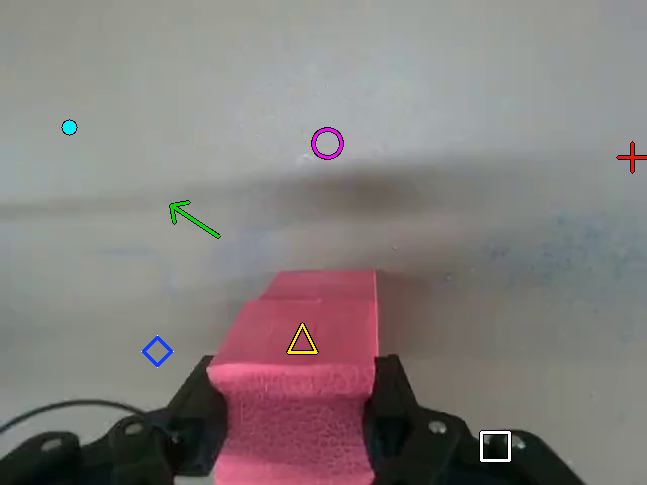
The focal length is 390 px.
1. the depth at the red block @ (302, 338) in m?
0.134
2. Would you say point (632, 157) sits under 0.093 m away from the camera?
no
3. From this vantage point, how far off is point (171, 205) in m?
0.250
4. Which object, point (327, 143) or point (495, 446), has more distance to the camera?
point (327, 143)
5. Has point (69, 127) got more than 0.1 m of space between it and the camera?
yes
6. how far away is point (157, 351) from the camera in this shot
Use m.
0.273
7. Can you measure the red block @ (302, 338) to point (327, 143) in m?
0.137
